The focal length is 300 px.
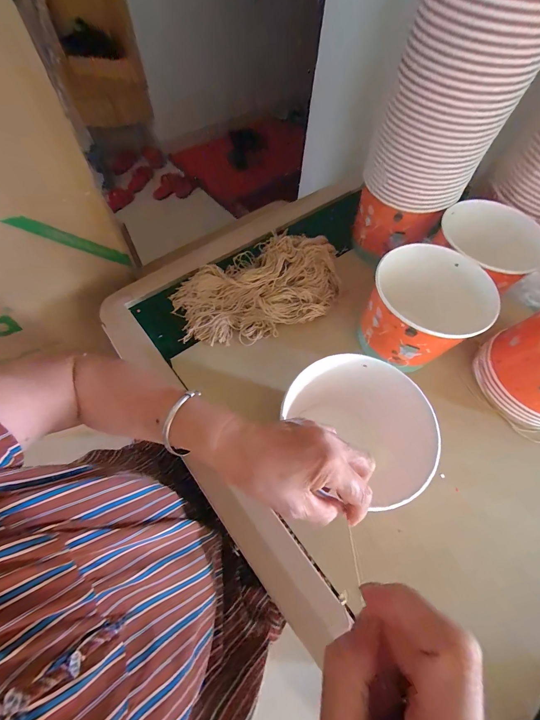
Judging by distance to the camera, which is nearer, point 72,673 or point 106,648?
point 72,673

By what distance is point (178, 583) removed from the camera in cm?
31.8

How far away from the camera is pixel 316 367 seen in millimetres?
344

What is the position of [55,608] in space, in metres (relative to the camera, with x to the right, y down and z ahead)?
(-0.147, 0.170, 0.200)

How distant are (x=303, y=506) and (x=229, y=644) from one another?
334 millimetres

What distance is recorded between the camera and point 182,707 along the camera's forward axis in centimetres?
25.9

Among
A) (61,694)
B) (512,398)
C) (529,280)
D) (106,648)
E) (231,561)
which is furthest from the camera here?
(529,280)

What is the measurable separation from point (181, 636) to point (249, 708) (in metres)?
0.164

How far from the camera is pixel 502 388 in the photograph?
0.436m

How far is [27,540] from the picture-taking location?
0.199 m

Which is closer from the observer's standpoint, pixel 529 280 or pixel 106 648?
pixel 106 648

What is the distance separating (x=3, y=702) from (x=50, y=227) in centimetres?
54.3

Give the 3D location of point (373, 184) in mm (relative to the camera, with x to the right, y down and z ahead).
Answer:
(156, -267, 453)

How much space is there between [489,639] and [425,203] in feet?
1.857

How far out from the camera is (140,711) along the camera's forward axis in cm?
21.8

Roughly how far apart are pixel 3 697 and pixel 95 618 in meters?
0.074

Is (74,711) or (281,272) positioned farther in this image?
(281,272)

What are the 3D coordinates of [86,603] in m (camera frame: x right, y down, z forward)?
(-0.140, 0.184, 0.222)

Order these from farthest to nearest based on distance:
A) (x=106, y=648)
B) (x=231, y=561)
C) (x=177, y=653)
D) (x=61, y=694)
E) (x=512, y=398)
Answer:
1. (x=231, y=561)
2. (x=512, y=398)
3. (x=177, y=653)
4. (x=106, y=648)
5. (x=61, y=694)

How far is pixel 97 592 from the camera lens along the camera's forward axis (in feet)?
0.766

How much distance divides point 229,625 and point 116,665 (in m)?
0.262

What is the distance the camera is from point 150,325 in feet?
1.713

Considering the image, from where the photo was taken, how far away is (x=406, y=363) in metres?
0.454
